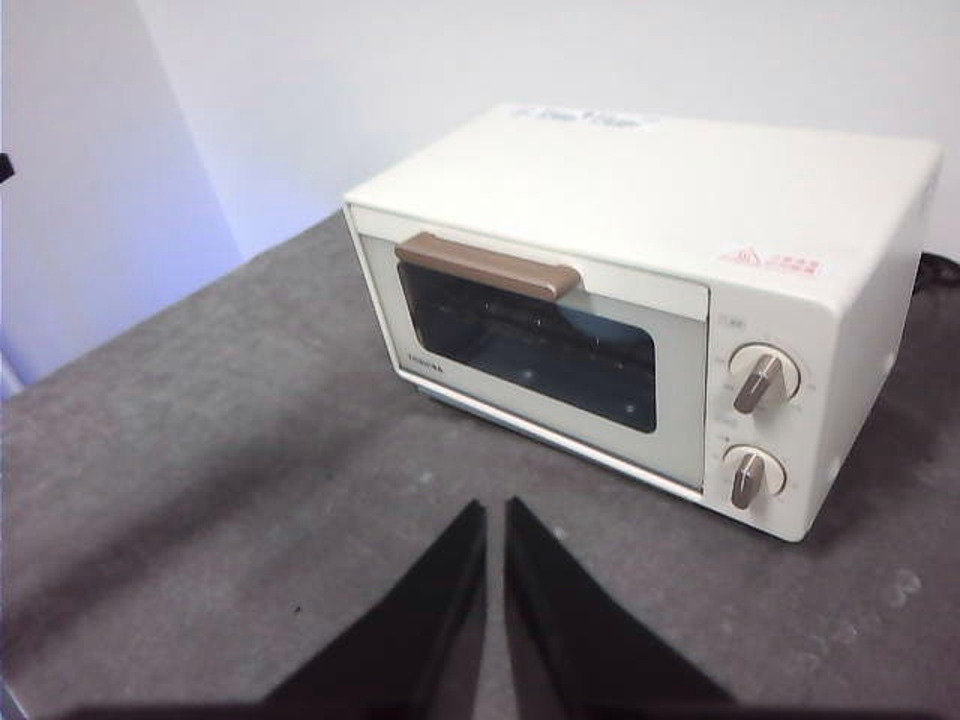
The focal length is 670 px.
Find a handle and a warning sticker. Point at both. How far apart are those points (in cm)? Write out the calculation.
Handle: at (512, 273), depth ≈ 40.9 cm
Warning sticker: at (744, 255), depth ≈ 35.7 cm
Difference in the image plane ≈ 12.1 cm
Depth difference = 40.9 − 35.7 = 5.2 cm
Distance = √(difference in the image plane² + depth difference²) = √(12.1² + 5.2²) = 13.2 cm
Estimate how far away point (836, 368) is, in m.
0.337
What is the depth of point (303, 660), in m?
0.436
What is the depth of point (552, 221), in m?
0.422
